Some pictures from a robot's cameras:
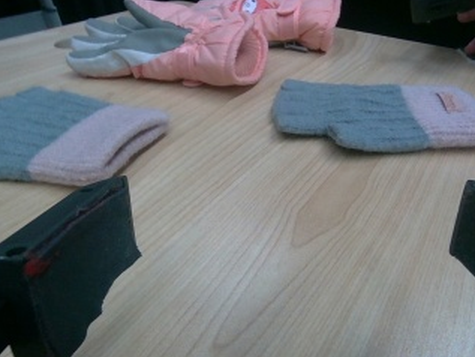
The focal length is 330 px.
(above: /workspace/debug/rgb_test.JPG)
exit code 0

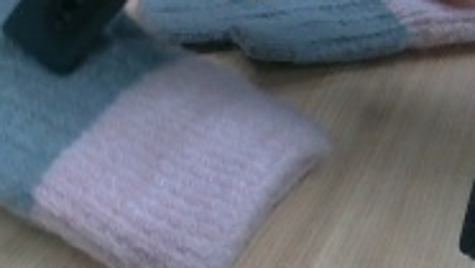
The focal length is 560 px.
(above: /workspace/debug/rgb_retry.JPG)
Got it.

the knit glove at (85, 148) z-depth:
5.9 inches
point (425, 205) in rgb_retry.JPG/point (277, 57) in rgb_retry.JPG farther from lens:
point (277, 57) in rgb_retry.JPG
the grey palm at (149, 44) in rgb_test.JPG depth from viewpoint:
12.0 inches
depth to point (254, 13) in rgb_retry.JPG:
9.4 inches
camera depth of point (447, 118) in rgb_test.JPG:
8.6 inches
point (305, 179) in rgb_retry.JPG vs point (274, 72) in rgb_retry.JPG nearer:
point (305, 179) in rgb_retry.JPG
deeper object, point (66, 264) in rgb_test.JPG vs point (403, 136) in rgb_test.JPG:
point (403, 136) in rgb_test.JPG
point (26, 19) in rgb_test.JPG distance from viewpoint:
57.0 inches
